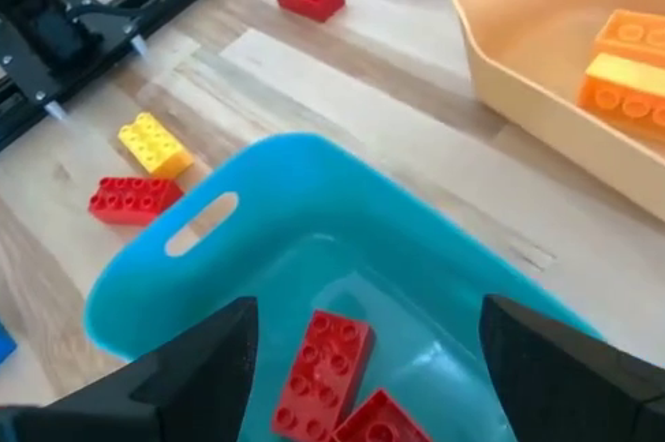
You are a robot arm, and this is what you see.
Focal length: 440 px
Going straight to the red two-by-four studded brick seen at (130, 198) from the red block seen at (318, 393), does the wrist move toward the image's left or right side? Left
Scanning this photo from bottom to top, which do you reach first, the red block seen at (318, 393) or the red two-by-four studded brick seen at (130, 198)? The red block
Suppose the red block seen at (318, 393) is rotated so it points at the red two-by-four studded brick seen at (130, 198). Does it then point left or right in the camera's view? Left
